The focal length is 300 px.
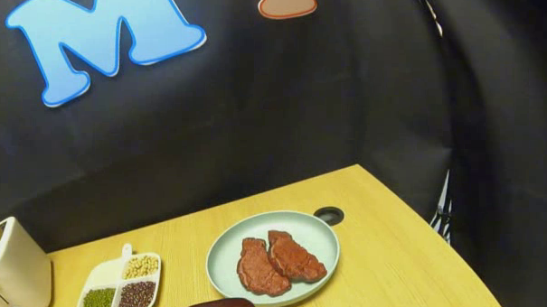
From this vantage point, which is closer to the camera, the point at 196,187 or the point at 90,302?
the point at 90,302

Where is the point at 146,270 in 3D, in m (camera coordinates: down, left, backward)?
(0.224, 0.211, -0.420)

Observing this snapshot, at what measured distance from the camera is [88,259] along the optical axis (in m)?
0.483

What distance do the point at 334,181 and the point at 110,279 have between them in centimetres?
48.2

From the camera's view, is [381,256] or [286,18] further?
[286,18]

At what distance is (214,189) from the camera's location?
0.594 metres

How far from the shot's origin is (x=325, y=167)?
656 millimetres

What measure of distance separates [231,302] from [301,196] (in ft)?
1.569

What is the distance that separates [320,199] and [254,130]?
0.197 metres

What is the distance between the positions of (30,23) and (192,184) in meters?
0.529

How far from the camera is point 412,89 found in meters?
0.631

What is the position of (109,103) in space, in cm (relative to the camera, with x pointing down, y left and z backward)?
(-12.0, 29.4, -47.8)

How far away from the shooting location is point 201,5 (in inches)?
18.98

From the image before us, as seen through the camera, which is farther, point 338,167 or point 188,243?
point 338,167

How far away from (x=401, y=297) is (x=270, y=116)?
431 mm

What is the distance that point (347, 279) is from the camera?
0.345 meters

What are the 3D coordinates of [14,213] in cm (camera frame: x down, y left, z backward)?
(13.0, 58.2, -45.3)

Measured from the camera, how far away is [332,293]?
32.8 cm

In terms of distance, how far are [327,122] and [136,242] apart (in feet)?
1.636

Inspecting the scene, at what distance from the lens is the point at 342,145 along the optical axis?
0.652m

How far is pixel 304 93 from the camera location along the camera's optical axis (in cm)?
59.2
